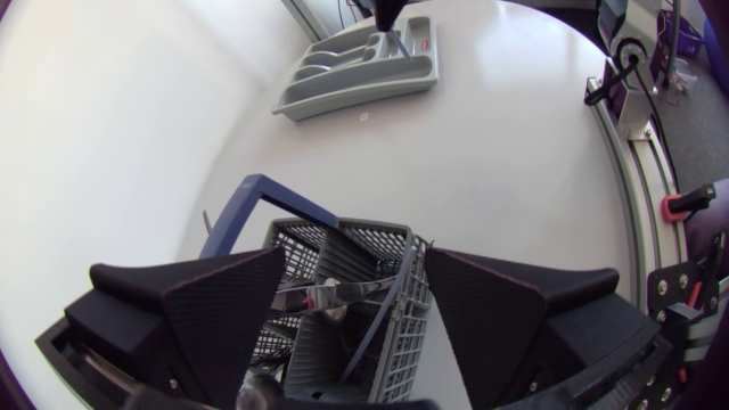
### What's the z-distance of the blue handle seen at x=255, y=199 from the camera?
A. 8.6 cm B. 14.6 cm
B.

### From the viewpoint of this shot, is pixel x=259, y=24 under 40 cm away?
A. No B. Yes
A.

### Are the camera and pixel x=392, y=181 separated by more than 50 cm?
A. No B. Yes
A.

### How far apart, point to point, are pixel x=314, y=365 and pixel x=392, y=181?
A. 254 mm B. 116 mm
A.

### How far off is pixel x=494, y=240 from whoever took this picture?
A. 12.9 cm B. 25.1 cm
B.

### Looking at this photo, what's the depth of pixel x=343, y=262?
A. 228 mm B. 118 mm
A.

